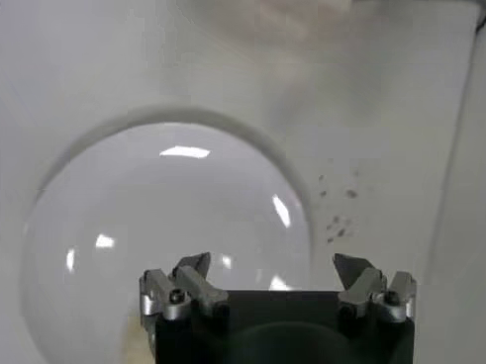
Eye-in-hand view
- the point at [77, 151] depth estimate: 371 mm.
- the plate at pixel [115, 218] depth estimate: 372 mm.
- the point at [186, 214] depth estimate: 389 mm.
